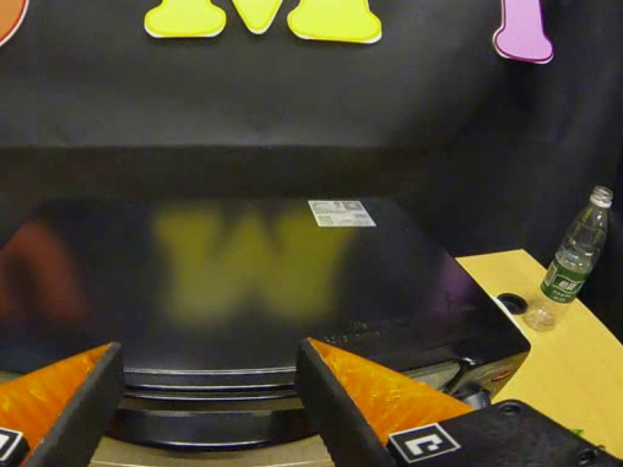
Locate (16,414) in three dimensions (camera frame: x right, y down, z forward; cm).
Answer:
(-7.3, 6.1, 7.3)

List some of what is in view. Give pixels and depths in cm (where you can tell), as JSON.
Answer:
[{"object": "door handle", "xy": [211, 427]}, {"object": "electric oven", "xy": [223, 283], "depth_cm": 19.9}]

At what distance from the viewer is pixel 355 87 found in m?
0.480

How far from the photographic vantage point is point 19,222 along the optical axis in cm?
44.2

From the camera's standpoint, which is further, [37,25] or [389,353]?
[37,25]

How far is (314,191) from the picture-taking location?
531mm

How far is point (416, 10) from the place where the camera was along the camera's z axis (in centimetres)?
45.3

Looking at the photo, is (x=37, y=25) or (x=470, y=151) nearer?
(x=37, y=25)

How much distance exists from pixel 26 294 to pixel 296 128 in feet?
1.305

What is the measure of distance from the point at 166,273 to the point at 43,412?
125mm

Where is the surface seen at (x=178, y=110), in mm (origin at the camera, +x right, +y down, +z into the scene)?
(-159, -170, 435)

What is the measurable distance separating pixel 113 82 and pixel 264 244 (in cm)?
33.7

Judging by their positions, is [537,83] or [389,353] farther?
[537,83]

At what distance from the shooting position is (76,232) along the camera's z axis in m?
0.220

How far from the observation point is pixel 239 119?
0.461 metres

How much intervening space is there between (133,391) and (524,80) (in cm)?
69.2

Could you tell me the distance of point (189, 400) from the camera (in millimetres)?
136

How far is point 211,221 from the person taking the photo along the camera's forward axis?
0.255 metres
